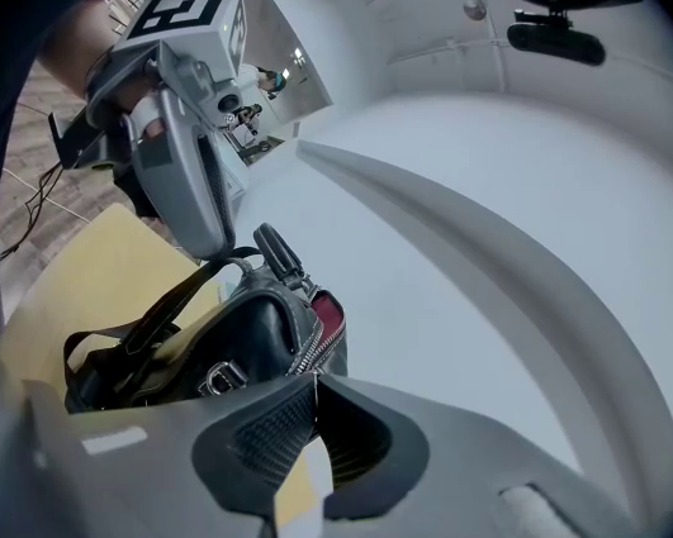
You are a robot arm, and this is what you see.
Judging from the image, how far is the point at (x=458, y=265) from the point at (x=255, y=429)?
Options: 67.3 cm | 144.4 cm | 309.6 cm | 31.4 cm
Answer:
67.3 cm
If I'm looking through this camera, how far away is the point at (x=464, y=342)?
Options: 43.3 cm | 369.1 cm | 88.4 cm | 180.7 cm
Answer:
43.3 cm
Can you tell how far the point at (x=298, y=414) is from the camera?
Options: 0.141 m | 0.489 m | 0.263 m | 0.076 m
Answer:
0.076 m
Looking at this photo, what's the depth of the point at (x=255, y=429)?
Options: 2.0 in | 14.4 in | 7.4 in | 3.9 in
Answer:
2.0 in
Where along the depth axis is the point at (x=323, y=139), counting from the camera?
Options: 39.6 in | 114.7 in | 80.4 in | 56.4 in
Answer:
56.4 in
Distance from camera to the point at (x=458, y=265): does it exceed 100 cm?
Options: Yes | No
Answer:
No
